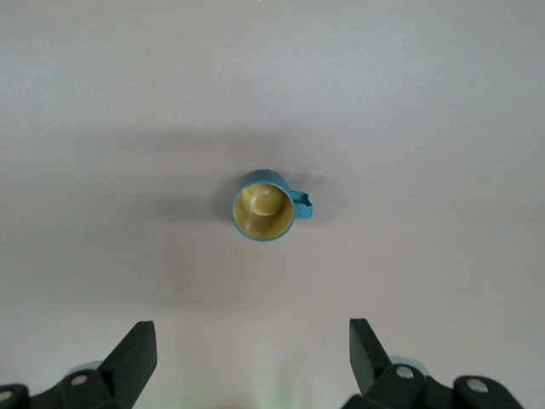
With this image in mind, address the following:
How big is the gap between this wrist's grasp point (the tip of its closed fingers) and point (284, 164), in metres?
0.356

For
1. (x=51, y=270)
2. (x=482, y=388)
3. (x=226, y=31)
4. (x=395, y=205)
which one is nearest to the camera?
(x=482, y=388)

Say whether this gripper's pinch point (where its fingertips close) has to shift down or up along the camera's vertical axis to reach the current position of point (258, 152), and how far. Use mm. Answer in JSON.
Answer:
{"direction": "up", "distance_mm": 140}

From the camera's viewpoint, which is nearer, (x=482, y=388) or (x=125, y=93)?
(x=482, y=388)

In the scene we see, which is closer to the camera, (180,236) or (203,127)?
(203,127)

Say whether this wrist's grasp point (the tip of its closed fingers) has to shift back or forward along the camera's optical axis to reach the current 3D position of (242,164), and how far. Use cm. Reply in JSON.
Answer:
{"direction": "forward", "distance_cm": 33.4}

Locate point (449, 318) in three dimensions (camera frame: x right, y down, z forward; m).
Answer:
(0.306, 0.197, 0.573)

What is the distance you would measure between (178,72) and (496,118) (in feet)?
1.506

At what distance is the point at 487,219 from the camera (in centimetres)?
51.8

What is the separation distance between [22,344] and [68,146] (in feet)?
1.290

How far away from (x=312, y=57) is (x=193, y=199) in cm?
27.2

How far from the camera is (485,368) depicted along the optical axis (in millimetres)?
604

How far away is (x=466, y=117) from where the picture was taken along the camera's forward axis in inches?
18.58

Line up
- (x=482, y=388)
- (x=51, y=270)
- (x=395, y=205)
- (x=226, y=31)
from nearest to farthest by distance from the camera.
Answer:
(x=482, y=388) < (x=226, y=31) < (x=395, y=205) < (x=51, y=270)

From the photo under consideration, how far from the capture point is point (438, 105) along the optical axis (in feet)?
1.535

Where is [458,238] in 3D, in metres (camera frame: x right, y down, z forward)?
(0.297, 0.052, 0.528)

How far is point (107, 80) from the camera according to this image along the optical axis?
0.465 m

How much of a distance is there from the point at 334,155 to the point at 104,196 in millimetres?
363

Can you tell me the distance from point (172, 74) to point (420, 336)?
596mm

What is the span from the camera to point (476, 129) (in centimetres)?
47.7

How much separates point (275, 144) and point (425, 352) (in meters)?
0.463

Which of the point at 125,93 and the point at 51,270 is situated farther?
the point at 51,270

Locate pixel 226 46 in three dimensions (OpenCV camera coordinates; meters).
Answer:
(-0.065, -0.219, 0.450)

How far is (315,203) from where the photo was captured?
0.515m

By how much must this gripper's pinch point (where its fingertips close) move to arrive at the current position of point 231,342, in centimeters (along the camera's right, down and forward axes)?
(-6.8, 18.7, 43.1)

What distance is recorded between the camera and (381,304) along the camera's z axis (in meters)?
0.567

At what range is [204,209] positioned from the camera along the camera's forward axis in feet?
1.707
